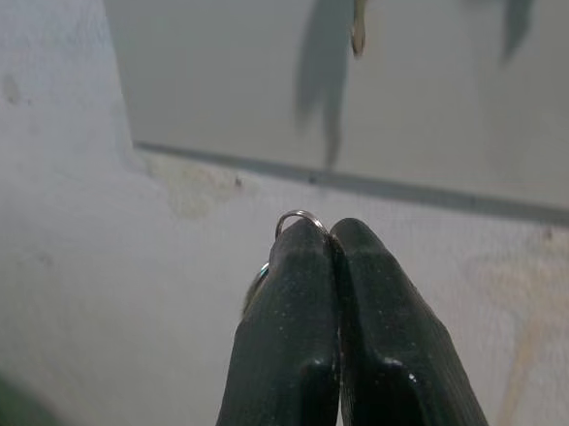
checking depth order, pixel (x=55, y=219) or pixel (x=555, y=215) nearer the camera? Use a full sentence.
In this photo, of pixel (x=55, y=219) and pixel (x=555, y=215), the one closer to the camera is pixel (x=555, y=215).
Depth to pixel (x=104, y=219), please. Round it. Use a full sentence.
The distance between the lens and pixel (x=104, y=219) is 13 inches.
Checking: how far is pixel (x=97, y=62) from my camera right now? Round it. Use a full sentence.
Relative to the camera, pixel (x=97, y=62) sits at a depth of 10 inches.
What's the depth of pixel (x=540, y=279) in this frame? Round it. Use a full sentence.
From the viewpoint of this photo, pixel (x=540, y=279) is 7 inches away.
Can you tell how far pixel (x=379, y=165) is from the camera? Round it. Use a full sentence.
The range from the camera to pixel (x=379, y=165) is 7 inches.
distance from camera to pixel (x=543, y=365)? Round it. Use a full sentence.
In this image, the depth of pixel (x=543, y=365) is roughly 7 inches.
